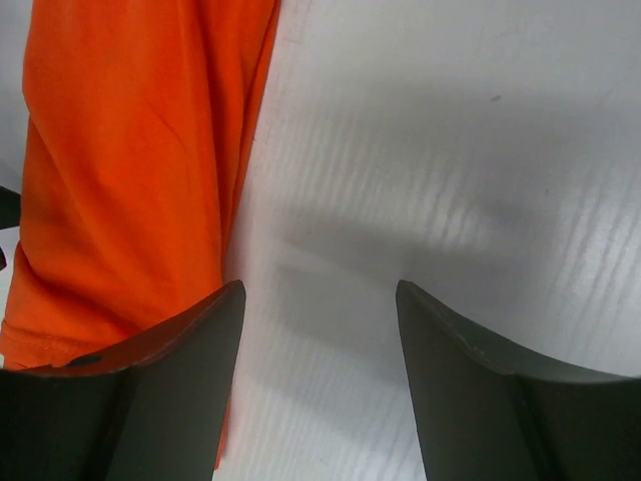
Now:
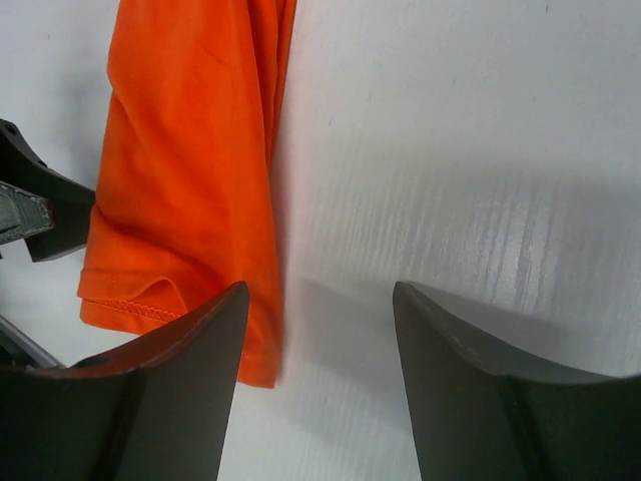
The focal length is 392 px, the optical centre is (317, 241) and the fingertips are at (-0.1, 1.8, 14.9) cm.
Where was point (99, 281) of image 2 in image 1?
[26, 343]
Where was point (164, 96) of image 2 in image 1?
[100, 145]
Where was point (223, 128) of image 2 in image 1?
[174, 205]
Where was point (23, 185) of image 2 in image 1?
out of view
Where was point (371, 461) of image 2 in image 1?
out of view
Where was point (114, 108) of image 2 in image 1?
[33, 140]
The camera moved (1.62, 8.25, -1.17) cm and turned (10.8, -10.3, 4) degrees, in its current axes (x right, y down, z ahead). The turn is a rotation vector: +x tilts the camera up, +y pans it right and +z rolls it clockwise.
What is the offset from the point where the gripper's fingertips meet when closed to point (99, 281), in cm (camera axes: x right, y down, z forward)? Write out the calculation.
In image 1: (26, 343)
Lens distortion: small
Corrected for the turn = (26, 343) rotated by (-10.8, 10.3, -4) degrees = (117, 428)
Shift in y = 428 − 281 = 147 px
Pixels from centre = 428 − 241 = 187 px
Depth = (focal length × move down − pixels from centre × move ahead) ÷ shift = (392 × 8.25 − 187 × (-1.17)) ÷ 147 = (3234 − (-218.79)) ÷ 147 = 3452.79 ÷ 147 = 23.5 cm
Right of the camera = (x − centre x) × depth ÷ focal length = (99 − 317) × 23.5 ÷ 392 = -13.1 cm
Down from the camera = (y − centre y) × depth ÷ focal length = (281 − 241) × 23.5 ÷ 392 = 2.4 cm
From the fingertips = (right, down, depth) − fingertips = (-13.1, 2.4, 23.5) − (-0.1, 1.8, 14.9) = (-13.0, 0.6, 8.6) cm
Between the fingers? no
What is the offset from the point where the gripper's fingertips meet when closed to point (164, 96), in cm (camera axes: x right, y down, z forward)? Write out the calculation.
In image 1: (100, 145)
Lens distortion: small
Corrected for the turn = (100, 145) rotated by (-10.8, 10.3, -4) degrees = (185, 237)
Shift in y = 237 − 96 = 141 px
Pixels from centre = 237 − 241 = -4 px
Depth = (focal length × move down − pixels from centre × move ahead) ÷ shift = (392 × 8.25 − (-4) × (-1.17)) ÷ 141 = (3234 − 4.68) ÷ 141 = 3229.32 ÷ 141 = 22.9 cm
Right of the camera = (x − centre x) × depth ÷ focal length = (164 − 317) × 22.9 ÷ 392 = -8.9 cm
Down from the camera = (y − centre y) × depth ÷ focal length = (96 − 241) × 22.9 ÷ 392 = -8.5 cm
From the fingertips = (right, down, depth) − fingertips = (-8.9, -8.5, 22.9) − (-0.1, 1.8, 14.9) = (-8.8, -10.3, 8.0) cm
Between the fingers? no
